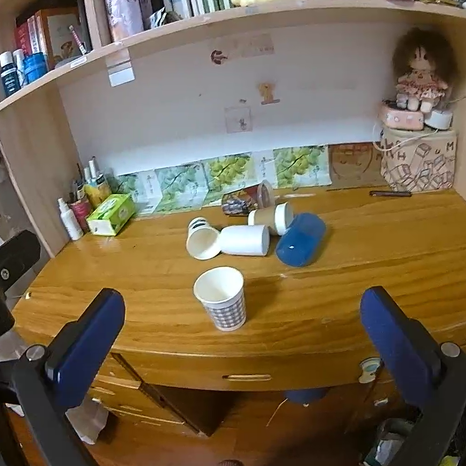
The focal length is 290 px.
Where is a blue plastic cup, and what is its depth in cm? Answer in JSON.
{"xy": [301, 239], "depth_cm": 50.4}
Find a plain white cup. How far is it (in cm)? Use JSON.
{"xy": [245, 240], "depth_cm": 54.1}
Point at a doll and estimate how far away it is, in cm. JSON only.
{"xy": [421, 77], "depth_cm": 54.6}
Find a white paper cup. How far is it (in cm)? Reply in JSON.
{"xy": [201, 241], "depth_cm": 57.1}
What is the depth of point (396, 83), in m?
0.644
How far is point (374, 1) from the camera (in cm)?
32.7
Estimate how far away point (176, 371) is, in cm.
44.9
